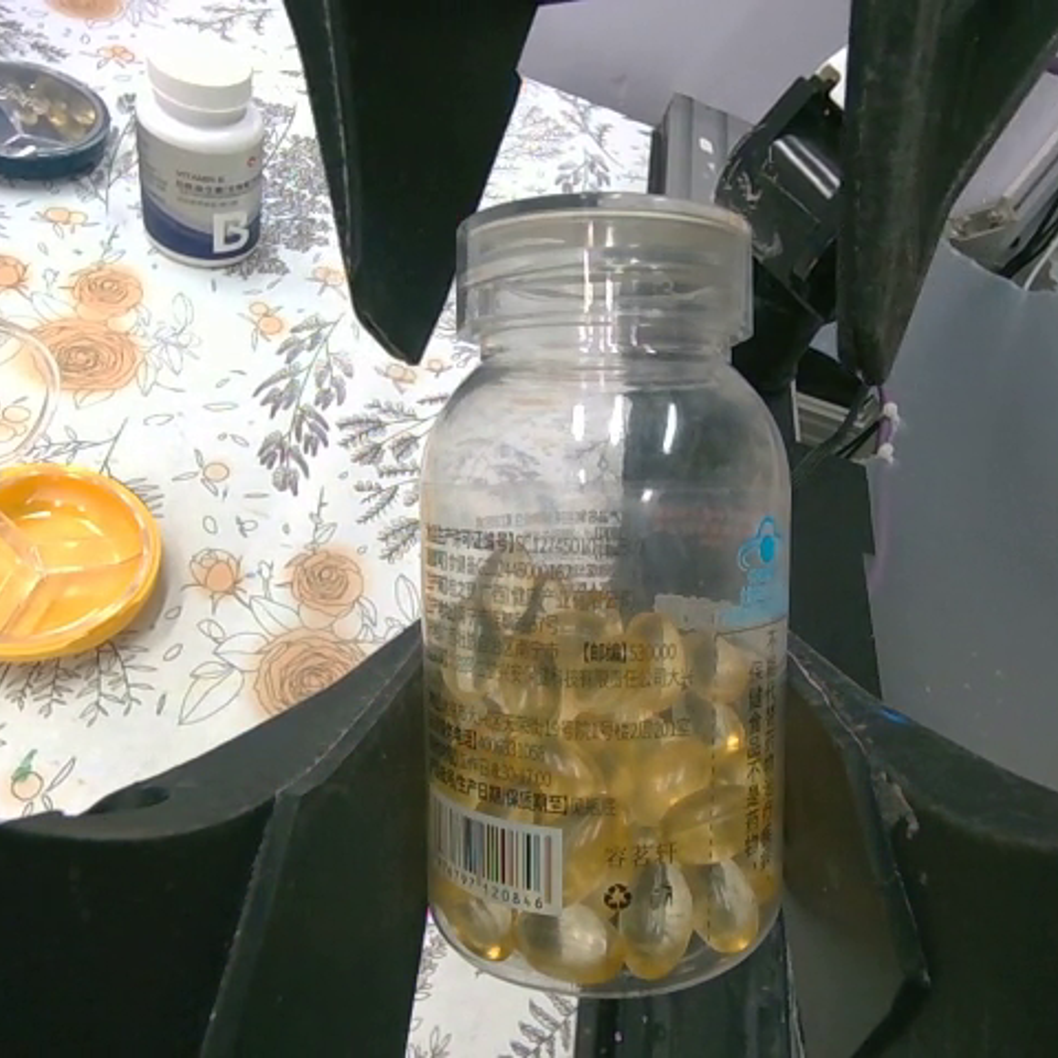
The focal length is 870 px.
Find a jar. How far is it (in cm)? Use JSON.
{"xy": [605, 472], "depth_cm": 10.2}
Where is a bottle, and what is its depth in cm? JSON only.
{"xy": [199, 120], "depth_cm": 34.8}
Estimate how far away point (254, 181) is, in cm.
38.1
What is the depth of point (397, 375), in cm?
40.2
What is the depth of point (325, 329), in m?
0.403
